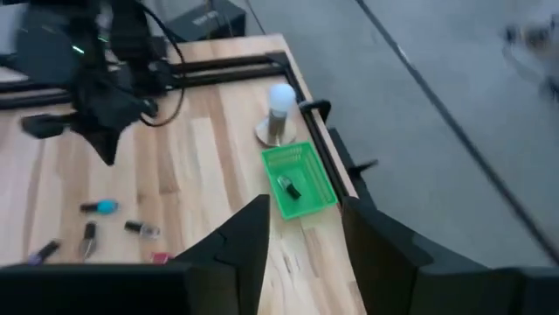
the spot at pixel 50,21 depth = 1.0 ft
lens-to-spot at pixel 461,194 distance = 5.5 ft
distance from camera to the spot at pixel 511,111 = 6.8 ft
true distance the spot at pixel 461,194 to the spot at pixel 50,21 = 6.3 ft
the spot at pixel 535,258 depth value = 5.0 ft
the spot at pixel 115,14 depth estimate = 1.8 ft
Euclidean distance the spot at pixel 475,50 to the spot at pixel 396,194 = 5.7 ft
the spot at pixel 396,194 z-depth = 5.3 ft
